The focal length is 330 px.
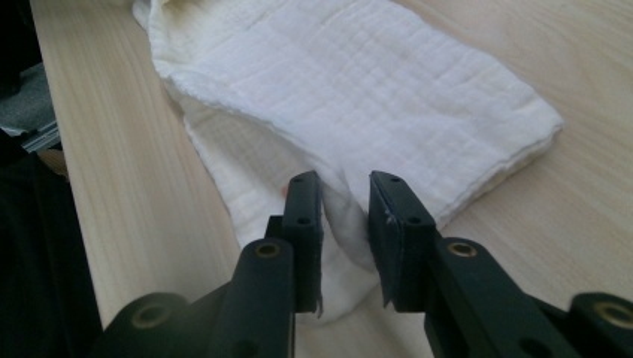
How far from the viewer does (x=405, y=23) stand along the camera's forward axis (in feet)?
0.584

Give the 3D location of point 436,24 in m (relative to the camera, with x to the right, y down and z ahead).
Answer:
(0.070, -0.089, 0.187)

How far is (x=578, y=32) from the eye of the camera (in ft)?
0.547

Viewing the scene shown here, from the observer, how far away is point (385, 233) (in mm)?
84

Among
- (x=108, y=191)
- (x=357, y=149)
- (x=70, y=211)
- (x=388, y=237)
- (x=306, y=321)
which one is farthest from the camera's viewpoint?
(x=70, y=211)

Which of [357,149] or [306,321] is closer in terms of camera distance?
[306,321]

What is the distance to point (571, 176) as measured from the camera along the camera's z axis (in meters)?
0.130

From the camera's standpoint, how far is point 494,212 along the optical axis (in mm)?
129

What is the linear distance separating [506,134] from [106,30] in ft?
0.933

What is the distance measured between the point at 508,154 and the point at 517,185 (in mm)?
15

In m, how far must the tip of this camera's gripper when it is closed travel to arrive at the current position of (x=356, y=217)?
0.010

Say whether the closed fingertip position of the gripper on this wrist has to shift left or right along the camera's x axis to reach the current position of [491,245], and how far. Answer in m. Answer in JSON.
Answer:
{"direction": "right", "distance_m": 0.058}

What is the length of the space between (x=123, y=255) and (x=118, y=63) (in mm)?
147

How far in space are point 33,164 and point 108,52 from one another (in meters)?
0.140

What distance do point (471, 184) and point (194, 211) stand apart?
0.124m

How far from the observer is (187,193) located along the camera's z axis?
0.159 metres

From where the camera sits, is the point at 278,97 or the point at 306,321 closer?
the point at 306,321

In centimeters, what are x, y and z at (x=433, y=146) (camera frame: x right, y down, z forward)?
(5.4, -1.4, 14.8)

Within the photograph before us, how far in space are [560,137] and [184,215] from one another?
0.173 metres

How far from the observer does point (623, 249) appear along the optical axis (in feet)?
0.375

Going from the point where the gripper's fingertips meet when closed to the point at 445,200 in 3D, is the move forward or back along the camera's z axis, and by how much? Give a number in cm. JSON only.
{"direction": "forward", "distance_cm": 2.1}

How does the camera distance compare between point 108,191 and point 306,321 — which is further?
point 108,191

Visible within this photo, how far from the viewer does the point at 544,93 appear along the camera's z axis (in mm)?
152

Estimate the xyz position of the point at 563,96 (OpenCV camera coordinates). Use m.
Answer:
(0.115, -0.038, 0.149)

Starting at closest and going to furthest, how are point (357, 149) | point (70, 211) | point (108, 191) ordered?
1. point (357, 149)
2. point (108, 191)
3. point (70, 211)

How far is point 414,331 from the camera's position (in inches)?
4.45

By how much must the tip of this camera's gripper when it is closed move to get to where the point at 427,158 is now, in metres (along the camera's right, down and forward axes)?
(0.041, -0.015, 0.033)
